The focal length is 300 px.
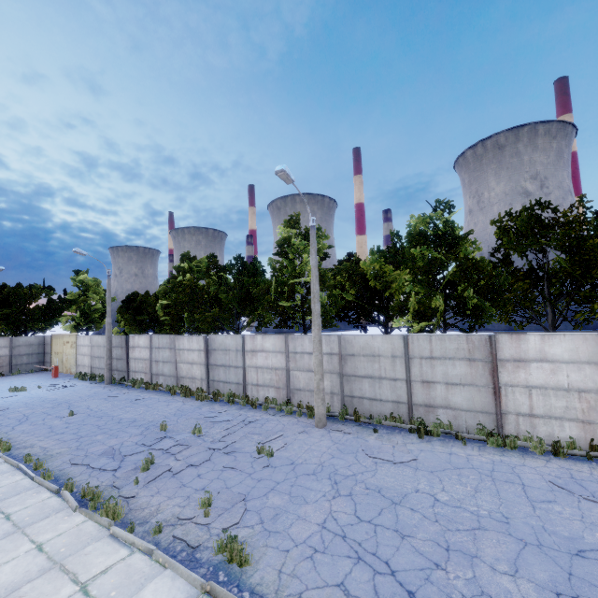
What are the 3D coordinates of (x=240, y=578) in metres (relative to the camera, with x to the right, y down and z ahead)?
(-1.04, 4.98, 5.32)

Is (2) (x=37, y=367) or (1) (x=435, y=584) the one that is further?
(2) (x=37, y=367)

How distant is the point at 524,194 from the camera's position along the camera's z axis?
2539 inches

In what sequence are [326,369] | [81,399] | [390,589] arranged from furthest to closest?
1. [81,399]
2. [326,369]
3. [390,589]

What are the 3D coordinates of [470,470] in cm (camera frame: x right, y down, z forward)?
(496, 496, 866)

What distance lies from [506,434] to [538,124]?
80.0 m

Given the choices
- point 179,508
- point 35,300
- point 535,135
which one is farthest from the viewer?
point 535,135

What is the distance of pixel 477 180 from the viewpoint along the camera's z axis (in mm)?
71688

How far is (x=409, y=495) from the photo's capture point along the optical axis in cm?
757

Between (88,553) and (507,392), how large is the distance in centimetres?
1264

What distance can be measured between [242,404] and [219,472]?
6.77 metres

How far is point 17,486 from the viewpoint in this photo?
8.73 metres

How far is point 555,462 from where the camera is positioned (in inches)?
352

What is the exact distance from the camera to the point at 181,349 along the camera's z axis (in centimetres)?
1988

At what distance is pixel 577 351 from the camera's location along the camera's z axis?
9.66 meters

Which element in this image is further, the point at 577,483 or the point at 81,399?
the point at 81,399

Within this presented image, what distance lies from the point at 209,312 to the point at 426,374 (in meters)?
14.3

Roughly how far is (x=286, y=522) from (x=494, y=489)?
542 centimetres

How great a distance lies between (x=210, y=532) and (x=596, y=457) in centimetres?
1125

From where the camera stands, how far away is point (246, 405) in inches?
630

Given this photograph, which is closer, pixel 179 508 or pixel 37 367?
pixel 179 508

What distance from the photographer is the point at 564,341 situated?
32.3 feet

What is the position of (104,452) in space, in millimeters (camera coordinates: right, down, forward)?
(-6979, 5506, 10711)
